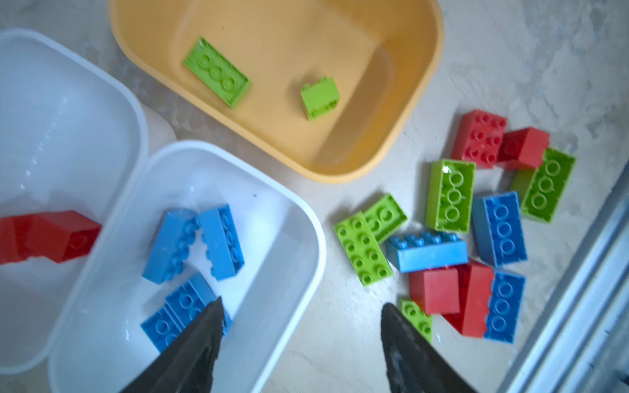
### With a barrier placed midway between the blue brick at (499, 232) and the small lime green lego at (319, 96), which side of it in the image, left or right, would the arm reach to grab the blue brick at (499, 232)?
Right.

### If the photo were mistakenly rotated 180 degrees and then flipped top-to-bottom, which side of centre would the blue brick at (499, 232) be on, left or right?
Left.

